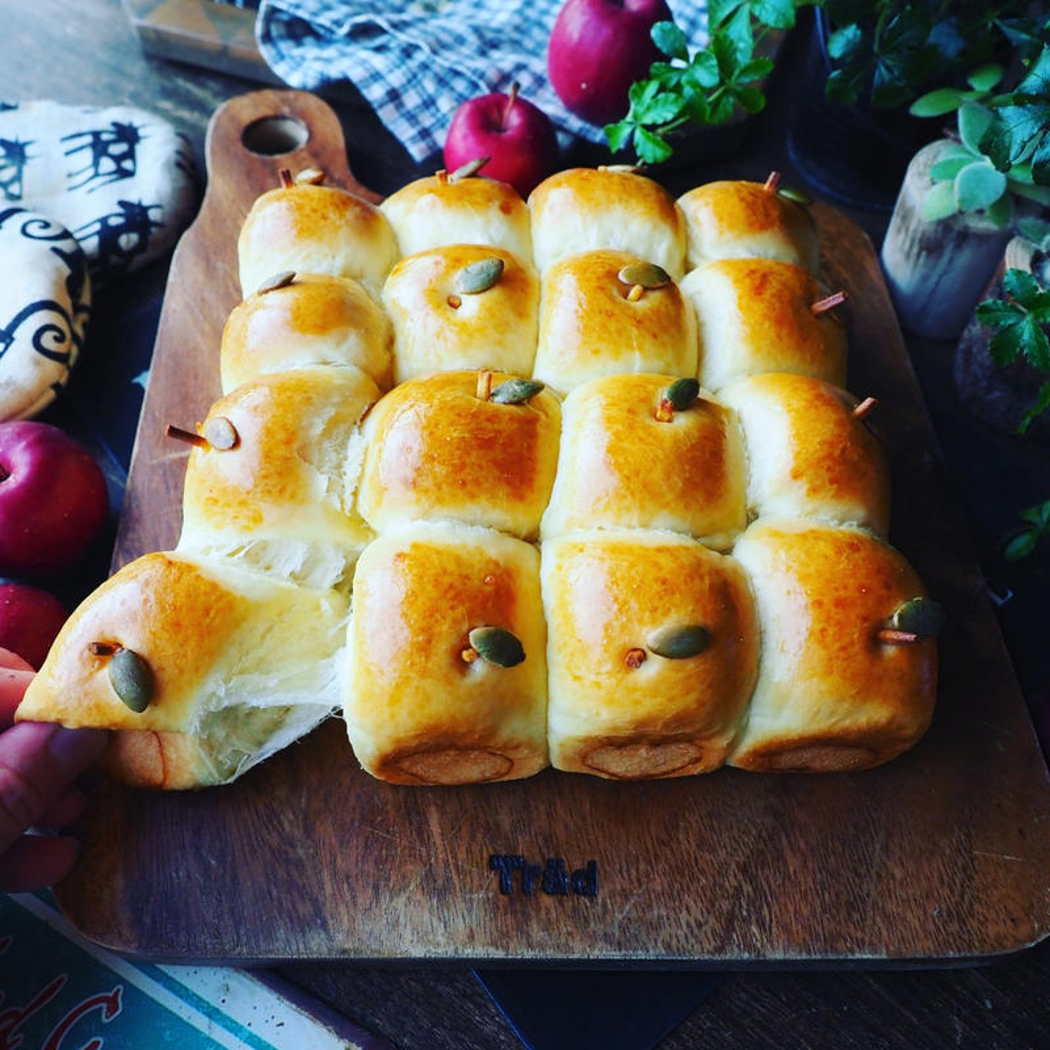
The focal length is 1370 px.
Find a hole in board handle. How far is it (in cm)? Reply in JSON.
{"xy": [274, 135], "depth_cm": 52.3}
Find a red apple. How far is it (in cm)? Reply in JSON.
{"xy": [503, 139], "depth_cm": 49.6}
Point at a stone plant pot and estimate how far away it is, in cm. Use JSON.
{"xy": [937, 255], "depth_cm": 46.8}
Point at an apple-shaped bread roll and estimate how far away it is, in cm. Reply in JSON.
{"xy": [193, 670], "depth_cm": 37.2}
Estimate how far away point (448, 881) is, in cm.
38.4
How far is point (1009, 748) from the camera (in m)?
0.40
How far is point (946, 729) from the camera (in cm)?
40.5
